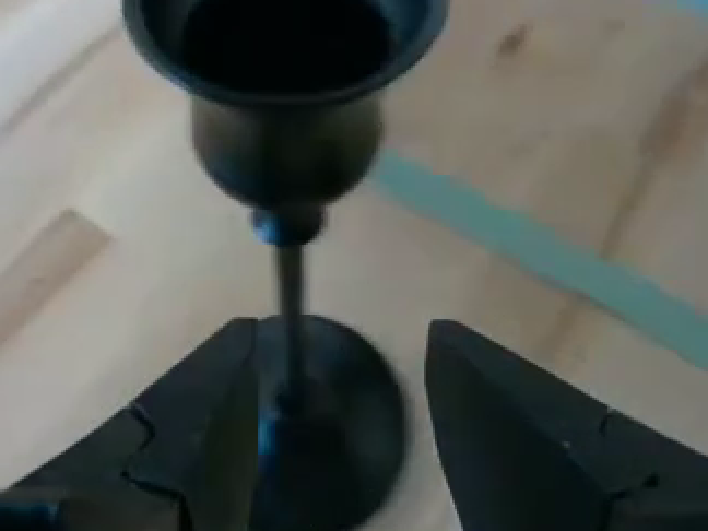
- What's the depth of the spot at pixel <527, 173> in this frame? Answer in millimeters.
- Approx. 313 millimeters.
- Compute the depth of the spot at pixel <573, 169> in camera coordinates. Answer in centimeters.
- Approx. 32.1 centimeters.
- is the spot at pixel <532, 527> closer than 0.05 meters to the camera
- Nope.
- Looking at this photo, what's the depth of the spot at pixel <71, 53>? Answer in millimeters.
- Approx. 304 millimeters.
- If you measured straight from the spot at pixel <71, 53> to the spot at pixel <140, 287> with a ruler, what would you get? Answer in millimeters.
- Approx. 128 millimeters.
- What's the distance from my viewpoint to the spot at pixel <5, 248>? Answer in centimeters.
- Approx. 24.5 centimeters.
